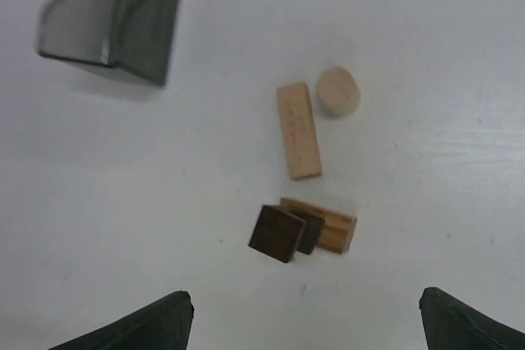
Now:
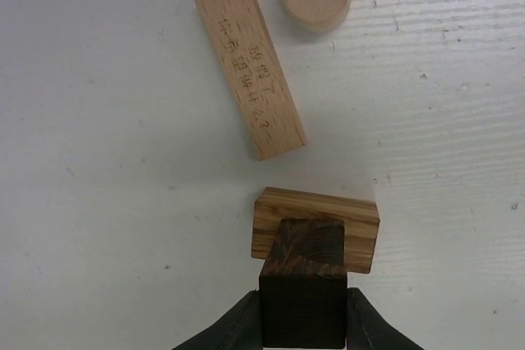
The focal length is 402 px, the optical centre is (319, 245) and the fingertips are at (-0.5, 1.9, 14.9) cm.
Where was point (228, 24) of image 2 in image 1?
[289, 103]
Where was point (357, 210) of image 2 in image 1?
[340, 214]
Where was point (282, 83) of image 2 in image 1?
[313, 137]
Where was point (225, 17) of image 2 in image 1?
[289, 99]
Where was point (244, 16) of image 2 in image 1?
[299, 100]
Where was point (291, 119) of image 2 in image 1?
[314, 157]
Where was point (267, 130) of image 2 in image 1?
[299, 161]
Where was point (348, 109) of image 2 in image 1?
[350, 160]
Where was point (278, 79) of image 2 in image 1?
[311, 134]
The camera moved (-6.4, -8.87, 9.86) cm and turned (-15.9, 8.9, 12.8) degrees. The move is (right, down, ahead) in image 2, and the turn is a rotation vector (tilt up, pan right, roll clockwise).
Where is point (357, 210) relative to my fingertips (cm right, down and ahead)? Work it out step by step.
Same point in image 1: (340, 214)
Lens distortion: small
With the camera's turn undone = (340, 214) rotated by (15.9, -8.9, -12.8) degrees = (256, 99)
Shift in y = 99 - 210 = -111 px
Pixels from centre = 99 - 245 = -146 px
Depth = (focal length * move down - pixels from centre * move ahead) / shift = (402 * (-8.87) - (-146) * 9.86) / (-111) = (-3565.74 - (-1439.56)) / (-111) = -2126.18 / (-111) = 19.2 cm
Right of the camera = (x - centre x) * depth / focal length = (357 - 319) * 19.2 / 402 = 1.8 cm
Down from the camera = (y - centre y) * depth / focal length = (210 - 245) * 19.2 / 402 = -1.7 cm
From the fingertips = (right, down, depth) - fingertips = (1.8, -1.7, 19.2) - (-0.5, 1.9, 14.9) = (2.3, -3.6, 4.3) cm
Between the fingers? no
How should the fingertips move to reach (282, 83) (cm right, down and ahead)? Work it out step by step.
Same point in image 1: (313, 137)
Lens distortion: small
With the camera's turn undone = (313, 137) rotated by (15.9, -8.9, -12.8) degrees = (204, 13)
Shift in x = 204 - 282 = -78 px
Pixels from centre = 204 - 319 = -115 px
Depth = (focal length * move right - pixels from centre * move ahead) / shift = (402 * (-6.4) - (-115) * 9.86) / (-78) = (-2572.8 - (-1133.9)) / (-78) = -1438.9 / (-78) = 18.4 cm
Right of the camera = (x - centre x) * depth / focal length = (282 - 319) * 18.4 / 402 = -1.7 cm
Down from the camera = (y - centre y) * depth / focal length = (83 - 245) * 18.4 / 402 = -7.4 cm
From the fingertips = (right, down, depth) - fingertips = (-1.7, -7.4, 18.4) - (-0.5, 1.9, 14.9) = (-1.2, -9.3, 3.5) cm
Between the fingers? no
